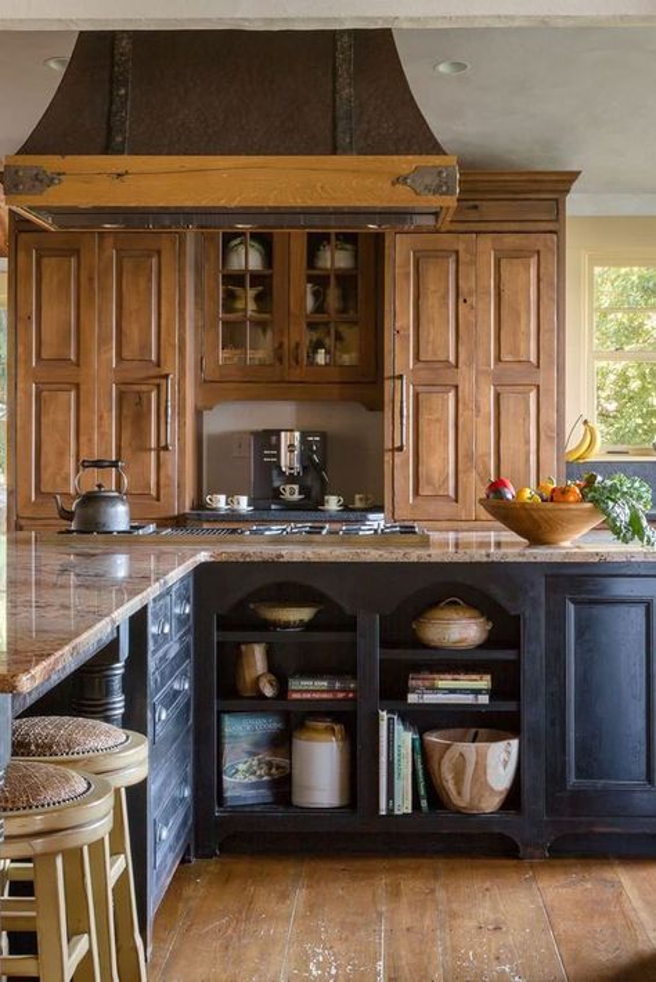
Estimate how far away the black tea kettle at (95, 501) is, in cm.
359.4
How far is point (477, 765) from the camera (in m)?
3.184
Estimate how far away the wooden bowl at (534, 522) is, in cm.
331.4
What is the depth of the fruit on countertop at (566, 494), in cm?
329.3
